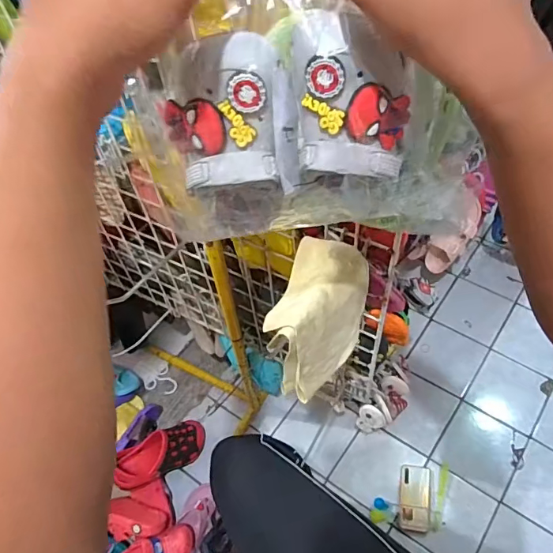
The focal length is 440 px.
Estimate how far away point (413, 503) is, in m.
1.107
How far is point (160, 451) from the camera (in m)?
1.080
